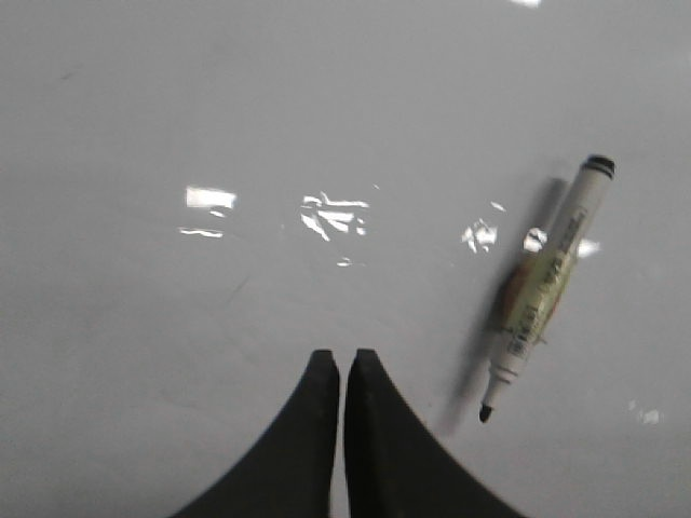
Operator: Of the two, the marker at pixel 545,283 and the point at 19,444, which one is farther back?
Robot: marker at pixel 545,283
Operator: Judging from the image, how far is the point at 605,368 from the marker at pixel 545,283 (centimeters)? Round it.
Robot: 8
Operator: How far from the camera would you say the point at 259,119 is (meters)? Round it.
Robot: 0.21
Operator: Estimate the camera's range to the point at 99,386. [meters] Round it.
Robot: 0.20
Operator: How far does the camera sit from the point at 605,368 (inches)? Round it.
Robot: 11
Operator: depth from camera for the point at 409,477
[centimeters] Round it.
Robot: 7
